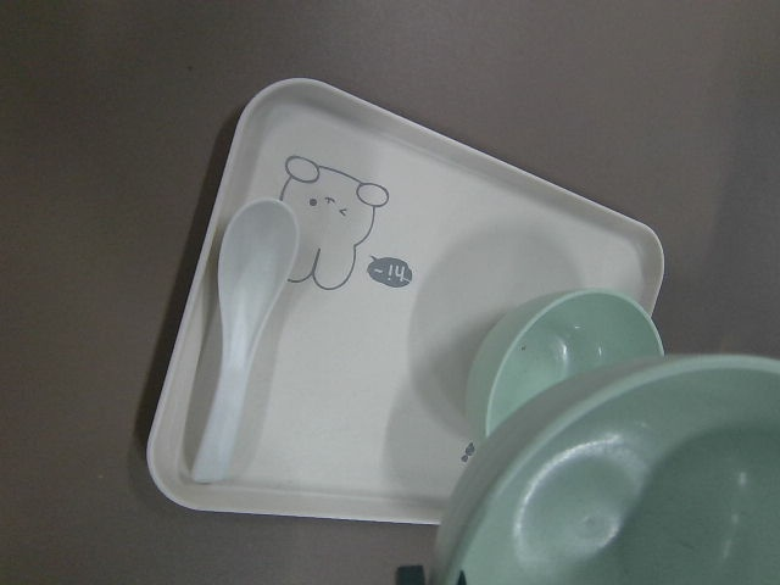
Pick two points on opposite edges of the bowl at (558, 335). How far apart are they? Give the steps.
Actual size ≈ 11.1 cm
Edge pixels: (467, 389), (640, 306)
Size in the image = √((640 - 467)² + (389 - 306)²) = 192 px
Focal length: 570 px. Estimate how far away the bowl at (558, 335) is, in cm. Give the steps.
Depth = focal length · actual size / size in the image = 570 · 11.1 / 192 = 33.0 cm
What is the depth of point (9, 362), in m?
0.247
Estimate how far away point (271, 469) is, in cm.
30.5
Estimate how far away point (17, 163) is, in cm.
23.7
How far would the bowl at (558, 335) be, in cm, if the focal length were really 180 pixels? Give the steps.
Depth = focal length · actual size / size in the image = 180 · 11.1 / 192 = 10.4 cm
